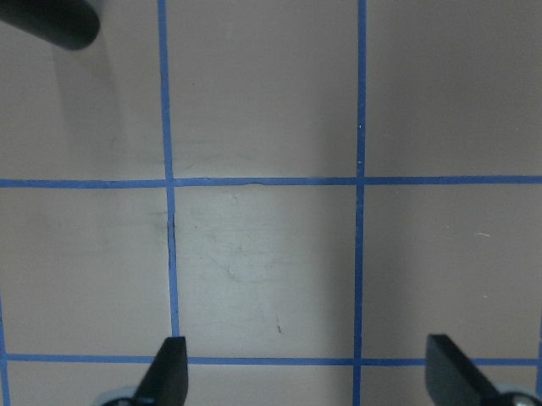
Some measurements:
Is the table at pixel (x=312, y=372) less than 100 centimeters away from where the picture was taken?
yep
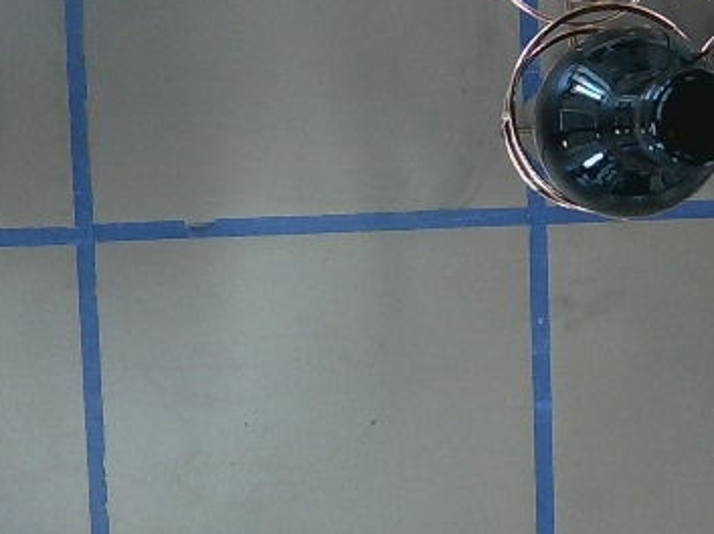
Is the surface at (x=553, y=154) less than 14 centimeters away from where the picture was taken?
nope
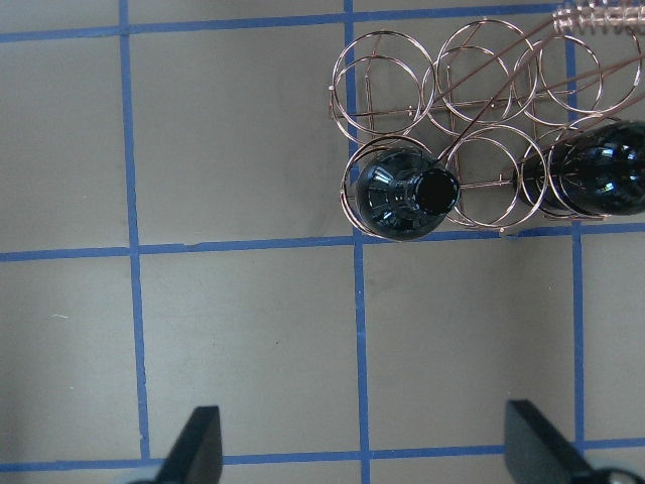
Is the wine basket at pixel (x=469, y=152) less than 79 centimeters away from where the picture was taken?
yep
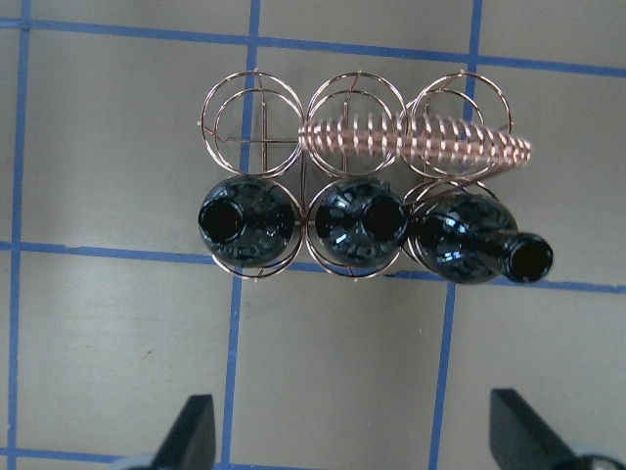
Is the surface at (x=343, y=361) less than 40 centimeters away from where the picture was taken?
nope
